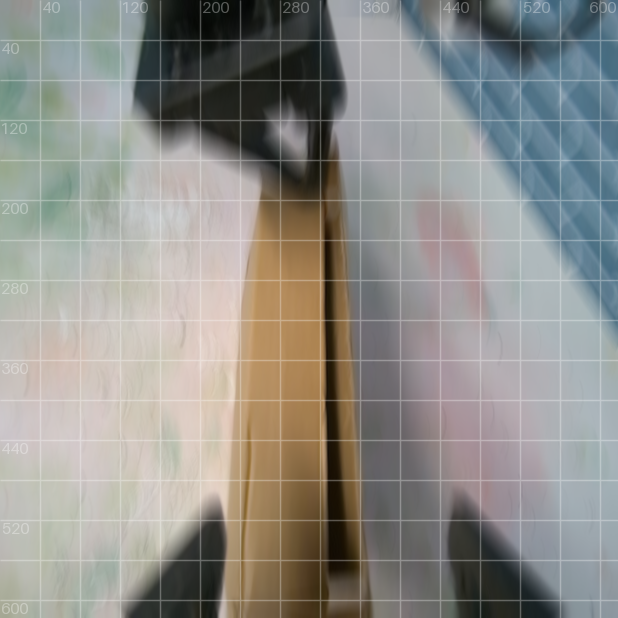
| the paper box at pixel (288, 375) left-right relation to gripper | left |
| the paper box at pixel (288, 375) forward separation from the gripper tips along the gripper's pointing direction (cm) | 7.8 |
